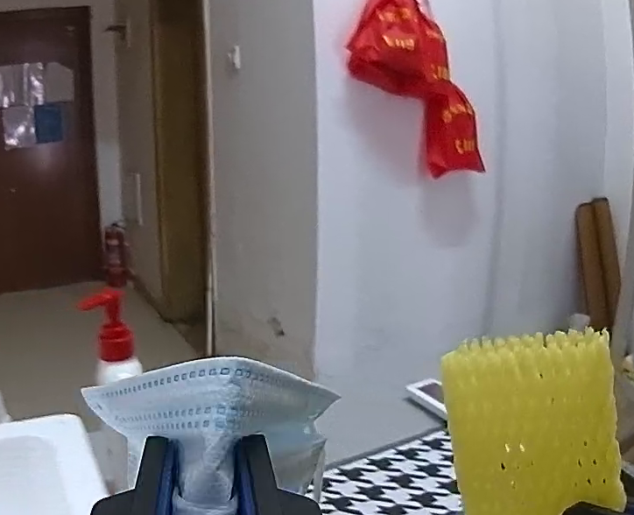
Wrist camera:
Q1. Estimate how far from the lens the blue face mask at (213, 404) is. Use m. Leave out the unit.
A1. 0.10

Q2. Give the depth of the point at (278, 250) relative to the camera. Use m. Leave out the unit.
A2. 1.74

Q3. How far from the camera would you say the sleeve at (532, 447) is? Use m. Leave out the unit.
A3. 0.18

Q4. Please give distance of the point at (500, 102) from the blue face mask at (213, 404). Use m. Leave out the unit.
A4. 1.93

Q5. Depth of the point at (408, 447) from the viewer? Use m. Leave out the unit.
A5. 0.54

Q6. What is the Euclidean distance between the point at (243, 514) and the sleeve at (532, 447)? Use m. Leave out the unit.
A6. 0.13

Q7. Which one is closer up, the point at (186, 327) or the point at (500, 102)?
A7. point at (500, 102)

